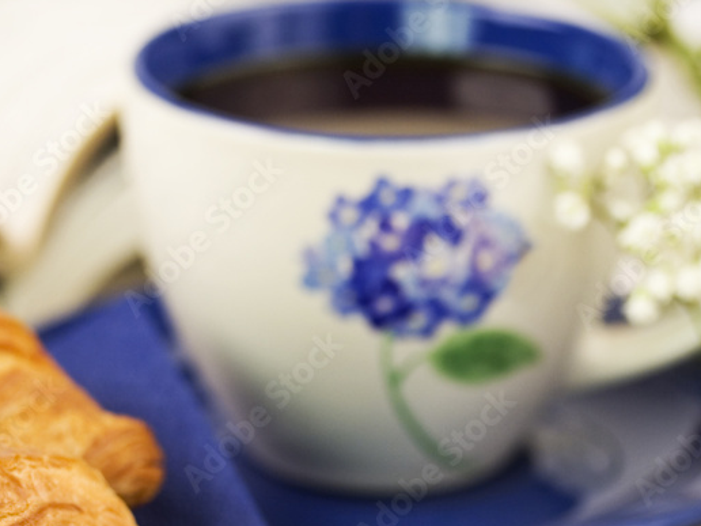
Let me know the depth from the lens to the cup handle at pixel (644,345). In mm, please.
392 mm
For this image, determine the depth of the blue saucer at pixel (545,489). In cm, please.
38.4 cm
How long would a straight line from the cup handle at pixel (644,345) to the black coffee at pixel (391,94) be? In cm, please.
6.9 cm
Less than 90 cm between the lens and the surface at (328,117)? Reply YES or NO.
YES
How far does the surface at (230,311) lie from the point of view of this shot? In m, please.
0.377 m
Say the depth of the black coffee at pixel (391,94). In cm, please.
38.6 cm
